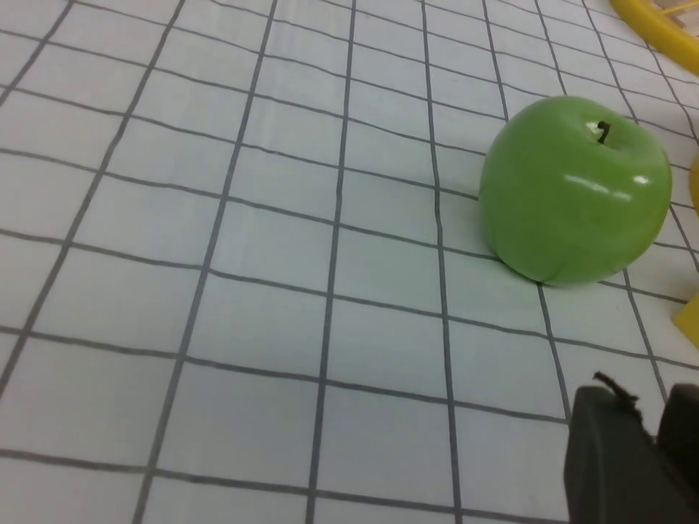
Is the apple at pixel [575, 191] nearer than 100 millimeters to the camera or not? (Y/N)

N

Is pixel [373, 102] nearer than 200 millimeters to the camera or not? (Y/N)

N

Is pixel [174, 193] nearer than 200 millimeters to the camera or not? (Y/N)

N

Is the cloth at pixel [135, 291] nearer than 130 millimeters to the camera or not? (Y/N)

N

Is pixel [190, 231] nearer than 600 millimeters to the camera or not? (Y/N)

Y

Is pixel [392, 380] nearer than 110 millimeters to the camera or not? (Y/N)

N

